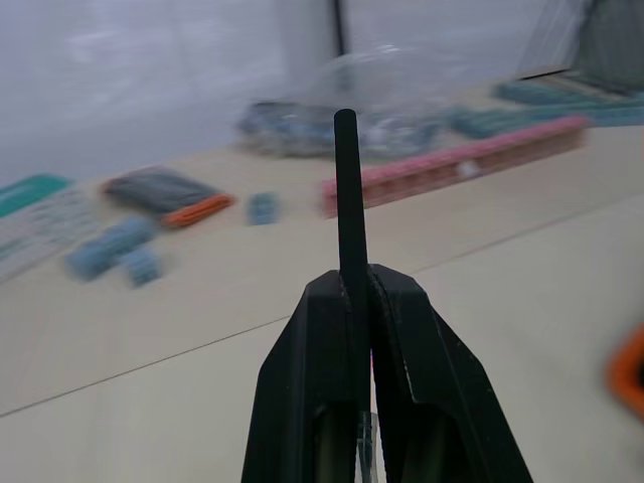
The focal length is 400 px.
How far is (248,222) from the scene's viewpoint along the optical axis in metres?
0.38

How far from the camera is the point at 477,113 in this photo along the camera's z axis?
494mm

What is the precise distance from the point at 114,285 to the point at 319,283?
0.30 m

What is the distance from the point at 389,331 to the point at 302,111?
43.7 cm

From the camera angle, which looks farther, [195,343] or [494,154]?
[494,154]

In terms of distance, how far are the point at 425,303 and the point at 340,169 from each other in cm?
4.6

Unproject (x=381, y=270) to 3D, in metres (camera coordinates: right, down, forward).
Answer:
(0.013, 0.007, 0.087)

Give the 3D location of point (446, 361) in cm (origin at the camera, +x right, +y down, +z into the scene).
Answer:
(2.0, 1.9, 6.3)

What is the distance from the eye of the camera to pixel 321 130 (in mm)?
451

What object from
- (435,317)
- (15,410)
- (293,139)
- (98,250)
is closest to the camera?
(435,317)

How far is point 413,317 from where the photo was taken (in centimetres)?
7.0

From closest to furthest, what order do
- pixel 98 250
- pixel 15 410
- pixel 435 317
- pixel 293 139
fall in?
pixel 435 317, pixel 15 410, pixel 98 250, pixel 293 139

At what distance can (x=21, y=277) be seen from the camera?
0.36 m

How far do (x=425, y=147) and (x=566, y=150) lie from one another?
138mm

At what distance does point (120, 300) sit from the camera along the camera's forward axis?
0.30m

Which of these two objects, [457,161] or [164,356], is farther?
[457,161]

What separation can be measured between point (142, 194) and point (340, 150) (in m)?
0.38

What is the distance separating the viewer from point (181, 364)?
0.24m

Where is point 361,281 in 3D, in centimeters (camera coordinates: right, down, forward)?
(0.9, 0.9, 9.0)

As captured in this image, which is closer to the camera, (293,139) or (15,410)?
(15,410)

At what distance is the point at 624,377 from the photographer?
182mm

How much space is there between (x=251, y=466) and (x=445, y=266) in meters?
0.24

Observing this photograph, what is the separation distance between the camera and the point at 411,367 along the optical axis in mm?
62
